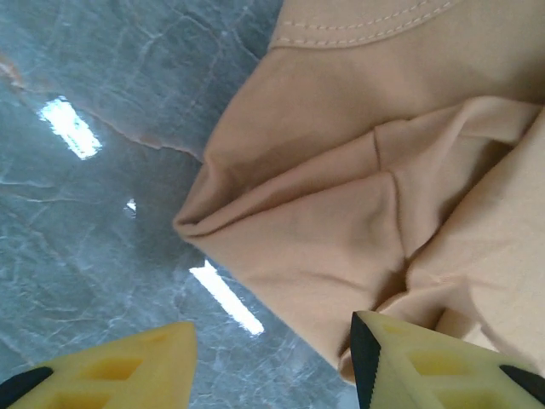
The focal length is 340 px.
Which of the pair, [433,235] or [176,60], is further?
[433,235]

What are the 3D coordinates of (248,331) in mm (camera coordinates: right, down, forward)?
(-7, 47, 124)

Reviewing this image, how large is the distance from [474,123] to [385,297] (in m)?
0.063

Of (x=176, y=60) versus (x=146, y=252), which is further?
(x=146, y=252)

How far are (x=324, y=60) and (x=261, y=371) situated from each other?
11.6 cm

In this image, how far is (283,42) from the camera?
85 millimetres

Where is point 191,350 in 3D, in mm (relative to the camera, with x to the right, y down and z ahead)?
(-20, 37, 85)

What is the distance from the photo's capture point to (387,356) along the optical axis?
0.215 feet

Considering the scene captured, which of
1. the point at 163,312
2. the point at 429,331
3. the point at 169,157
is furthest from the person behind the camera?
the point at 163,312

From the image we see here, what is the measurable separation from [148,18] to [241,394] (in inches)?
5.40

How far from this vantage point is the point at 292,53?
86 mm

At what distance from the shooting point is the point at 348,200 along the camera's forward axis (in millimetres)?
101

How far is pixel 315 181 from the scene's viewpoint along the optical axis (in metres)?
0.099

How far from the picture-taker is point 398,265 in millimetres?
111

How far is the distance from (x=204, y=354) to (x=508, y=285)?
4.48 inches

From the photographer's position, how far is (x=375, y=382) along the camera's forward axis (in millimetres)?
70

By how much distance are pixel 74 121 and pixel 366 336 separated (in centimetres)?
9.1

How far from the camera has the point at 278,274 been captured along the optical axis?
10.8cm

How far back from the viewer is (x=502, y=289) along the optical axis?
119mm

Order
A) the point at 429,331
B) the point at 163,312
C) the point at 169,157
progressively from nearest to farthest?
the point at 429,331 < the point at 169,157 < the point at 163,312

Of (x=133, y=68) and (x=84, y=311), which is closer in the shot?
(x=133, y=68)

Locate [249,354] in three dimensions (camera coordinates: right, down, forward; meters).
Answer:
(-0.007, 0.058, 0.129)
